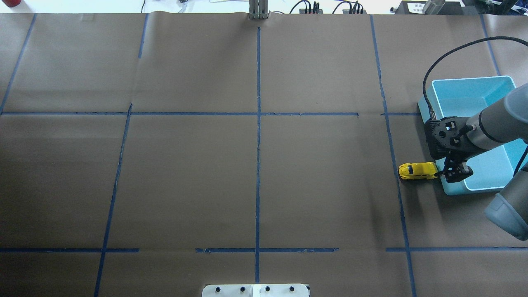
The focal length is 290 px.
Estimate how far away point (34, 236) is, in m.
0.760
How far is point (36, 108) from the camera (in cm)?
89.6
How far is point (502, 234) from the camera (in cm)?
78.1
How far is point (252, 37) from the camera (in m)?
0.995
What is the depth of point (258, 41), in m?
0.994
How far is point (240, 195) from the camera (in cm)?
80.6
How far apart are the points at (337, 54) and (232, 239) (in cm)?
68.5
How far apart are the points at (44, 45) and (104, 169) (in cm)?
52.6
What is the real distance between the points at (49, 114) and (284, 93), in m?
0.732
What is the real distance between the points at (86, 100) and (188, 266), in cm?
61.0
